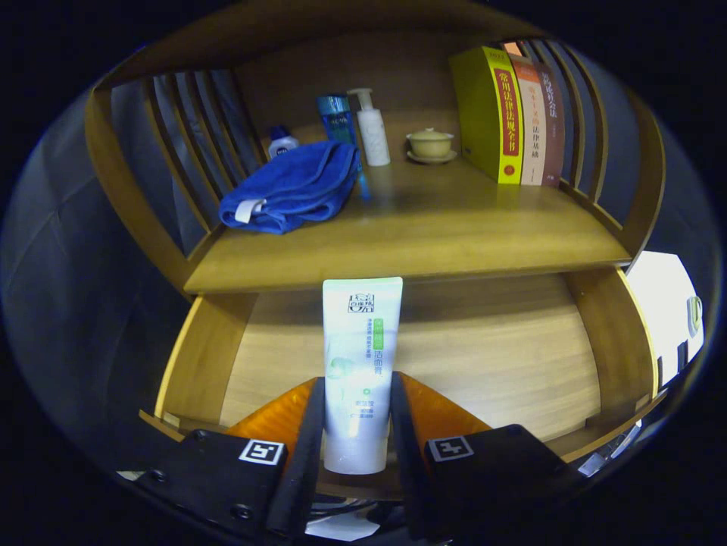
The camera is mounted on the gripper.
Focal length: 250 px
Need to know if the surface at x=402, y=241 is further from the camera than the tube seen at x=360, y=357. Yes.
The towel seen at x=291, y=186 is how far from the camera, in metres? That's 0.296 metres.
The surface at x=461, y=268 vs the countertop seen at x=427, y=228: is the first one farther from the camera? No.
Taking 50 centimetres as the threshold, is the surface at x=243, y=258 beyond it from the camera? No.
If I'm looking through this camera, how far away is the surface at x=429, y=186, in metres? That's 0.367 metres.
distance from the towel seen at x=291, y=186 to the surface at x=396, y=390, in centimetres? approx 29.1 centimetres
